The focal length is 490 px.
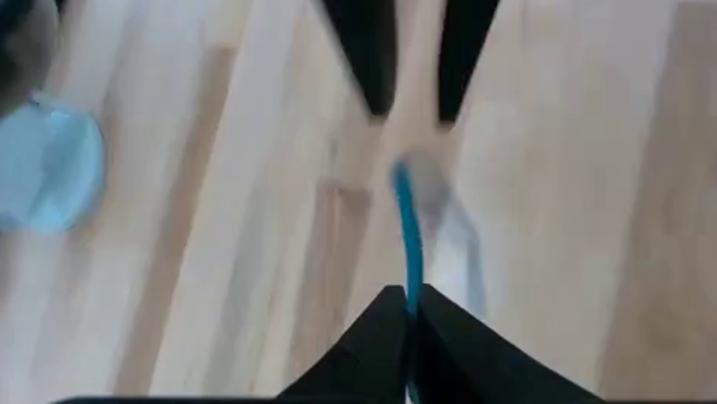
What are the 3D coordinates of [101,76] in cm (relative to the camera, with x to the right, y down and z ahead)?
(-21.6, -10.5, 41.6)

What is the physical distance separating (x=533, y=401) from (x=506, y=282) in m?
0.192

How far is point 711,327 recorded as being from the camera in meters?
0.200

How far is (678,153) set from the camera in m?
0.219

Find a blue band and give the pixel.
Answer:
[410,240]

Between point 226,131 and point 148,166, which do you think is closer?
point 226,131

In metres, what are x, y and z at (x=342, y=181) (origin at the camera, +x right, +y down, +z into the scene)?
(-0.009, -0.012, 0.294)

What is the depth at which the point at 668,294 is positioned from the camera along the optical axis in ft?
0.687

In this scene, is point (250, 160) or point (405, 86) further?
point (250, 160)

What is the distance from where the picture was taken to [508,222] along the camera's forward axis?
9.69 inches

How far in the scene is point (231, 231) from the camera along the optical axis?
0.324 metres

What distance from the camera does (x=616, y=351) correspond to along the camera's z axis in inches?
8.41

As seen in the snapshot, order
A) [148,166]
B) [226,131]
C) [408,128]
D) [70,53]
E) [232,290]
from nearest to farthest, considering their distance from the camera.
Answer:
[408,128], [232,290], [226,131], [148,166], [70,53]

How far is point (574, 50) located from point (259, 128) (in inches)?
7.71

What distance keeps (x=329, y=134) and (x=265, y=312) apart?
116 millimetres

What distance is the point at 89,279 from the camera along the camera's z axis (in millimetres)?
377

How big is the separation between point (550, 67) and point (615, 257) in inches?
4.00

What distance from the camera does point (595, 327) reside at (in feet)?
0.719
